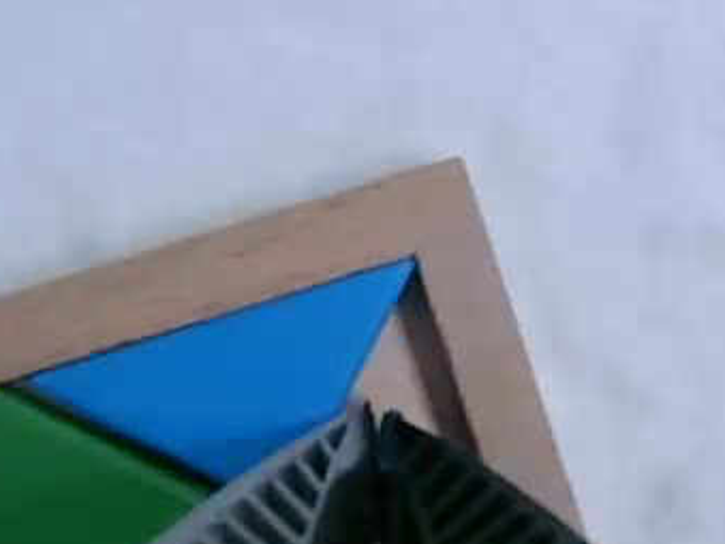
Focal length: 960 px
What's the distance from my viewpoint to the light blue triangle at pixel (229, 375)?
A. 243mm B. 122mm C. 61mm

B

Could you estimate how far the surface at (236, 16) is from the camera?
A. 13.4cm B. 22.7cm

A

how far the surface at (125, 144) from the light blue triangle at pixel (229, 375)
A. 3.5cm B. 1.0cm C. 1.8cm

A

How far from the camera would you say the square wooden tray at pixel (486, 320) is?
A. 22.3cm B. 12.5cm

B

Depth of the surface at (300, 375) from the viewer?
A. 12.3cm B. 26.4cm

A

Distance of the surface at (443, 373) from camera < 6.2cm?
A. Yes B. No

B

